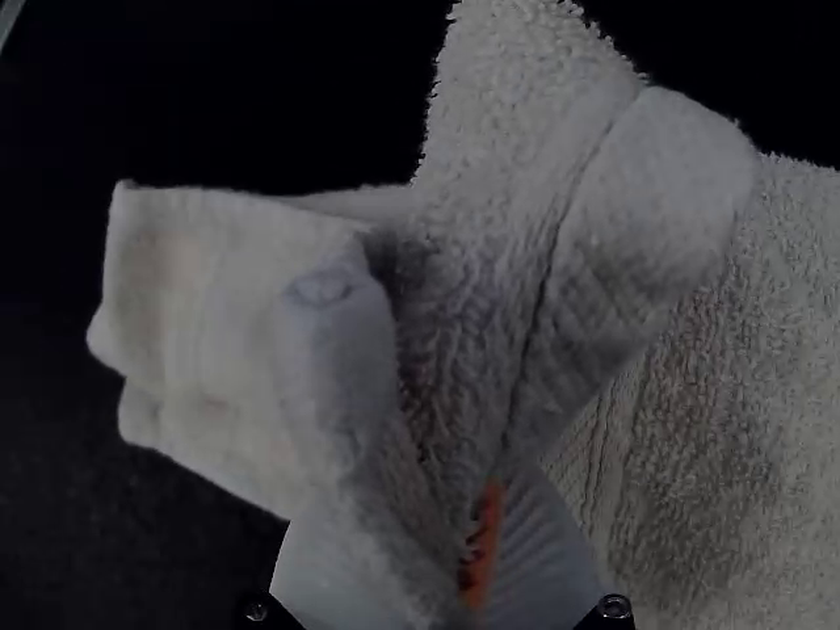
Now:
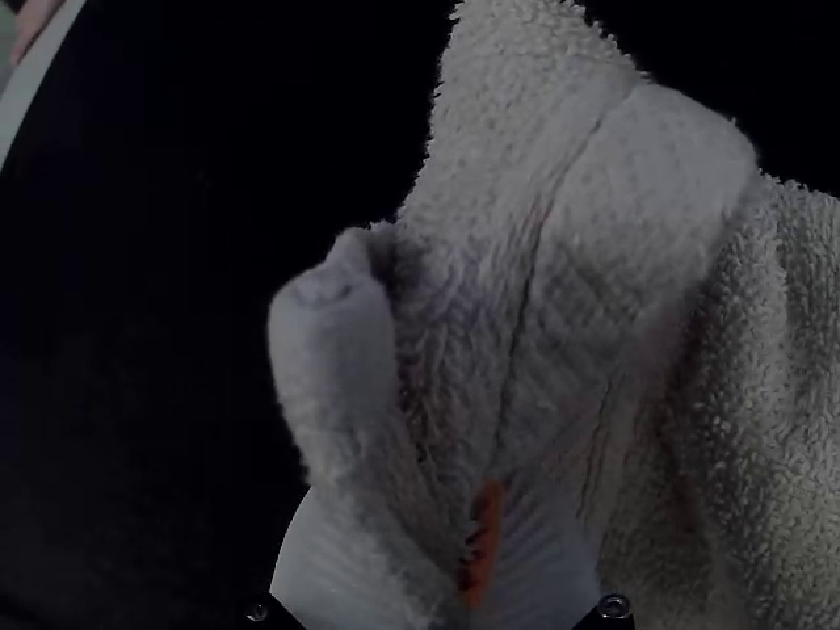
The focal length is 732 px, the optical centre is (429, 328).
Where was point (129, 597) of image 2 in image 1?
[23, 503]
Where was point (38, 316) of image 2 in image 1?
out of view
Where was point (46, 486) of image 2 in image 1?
out of view
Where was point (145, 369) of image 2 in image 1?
[27, 340]
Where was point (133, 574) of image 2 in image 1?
[25, 484]
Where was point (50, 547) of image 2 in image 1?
out of view
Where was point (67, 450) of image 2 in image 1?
out of view
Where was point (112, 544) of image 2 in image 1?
[13, 468]
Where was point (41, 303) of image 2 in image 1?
out of view
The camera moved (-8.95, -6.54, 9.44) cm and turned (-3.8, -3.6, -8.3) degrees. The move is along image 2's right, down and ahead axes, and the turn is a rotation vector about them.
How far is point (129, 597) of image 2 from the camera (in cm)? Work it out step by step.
Same point in image 1: (23, 503)
Lens distortion: too large to triangulate
Depth ≈ 24.6 cm
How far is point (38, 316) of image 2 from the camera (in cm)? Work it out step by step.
Same point in image 1: out of view, so can't triangulate
Depth ≈ 34.5 cm
